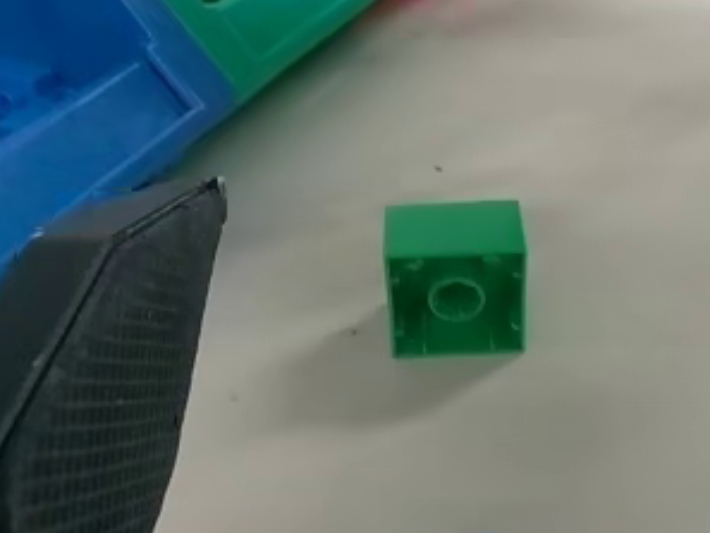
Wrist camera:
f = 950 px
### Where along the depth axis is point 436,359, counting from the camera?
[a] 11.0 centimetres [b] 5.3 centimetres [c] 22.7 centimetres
c

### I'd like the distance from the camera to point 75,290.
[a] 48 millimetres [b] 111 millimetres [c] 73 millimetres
c

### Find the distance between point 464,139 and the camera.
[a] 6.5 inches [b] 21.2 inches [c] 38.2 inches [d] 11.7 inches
d

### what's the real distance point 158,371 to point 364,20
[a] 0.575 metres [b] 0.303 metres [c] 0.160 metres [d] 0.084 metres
b

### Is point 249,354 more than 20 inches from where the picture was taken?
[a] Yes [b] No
b

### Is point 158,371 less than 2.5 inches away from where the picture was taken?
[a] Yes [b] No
b

